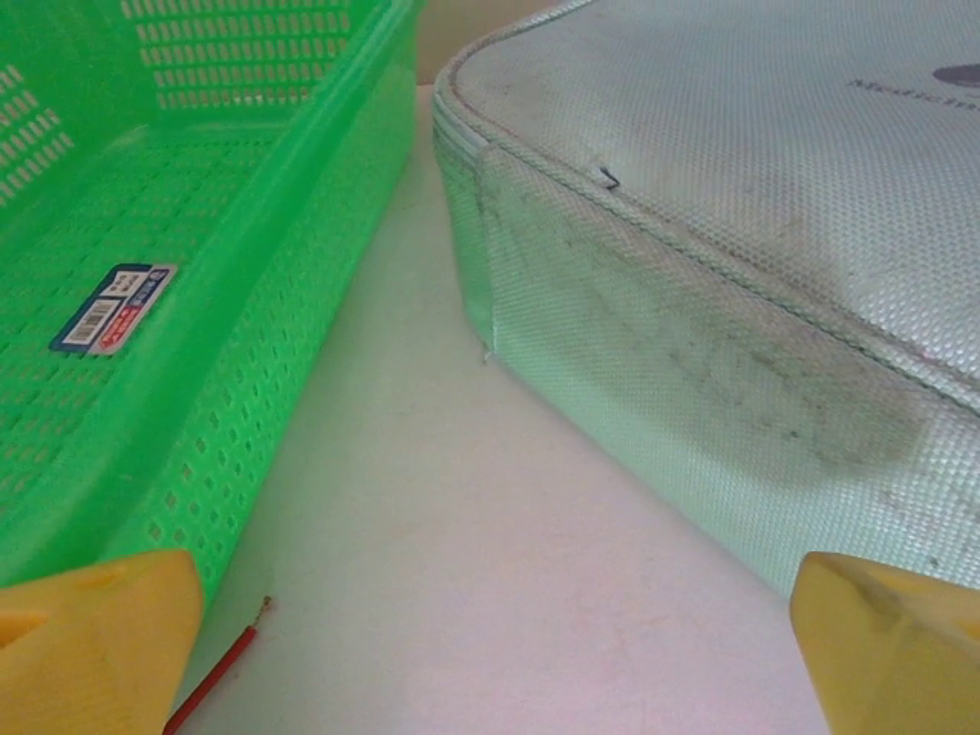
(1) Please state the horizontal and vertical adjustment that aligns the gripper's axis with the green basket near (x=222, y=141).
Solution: left: 6.3 inches, up: 1.3 inches
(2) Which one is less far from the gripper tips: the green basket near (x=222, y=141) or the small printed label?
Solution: the small printed label
